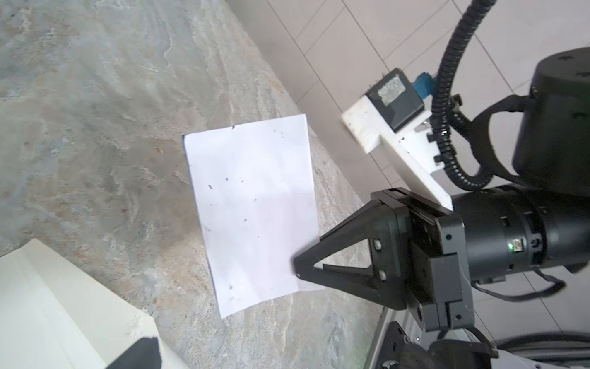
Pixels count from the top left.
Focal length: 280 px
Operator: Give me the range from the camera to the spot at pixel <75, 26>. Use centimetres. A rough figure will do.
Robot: 34 centimetres
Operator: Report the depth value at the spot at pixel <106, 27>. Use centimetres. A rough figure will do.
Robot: 37 centimetres
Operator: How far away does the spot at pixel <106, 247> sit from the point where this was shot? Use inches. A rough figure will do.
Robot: 10 inches
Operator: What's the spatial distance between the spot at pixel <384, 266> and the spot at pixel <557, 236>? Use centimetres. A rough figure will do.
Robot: 10 centimetres
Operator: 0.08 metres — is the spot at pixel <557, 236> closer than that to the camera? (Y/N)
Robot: N
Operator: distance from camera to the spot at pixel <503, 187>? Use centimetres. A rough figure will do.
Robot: 20 centimetres
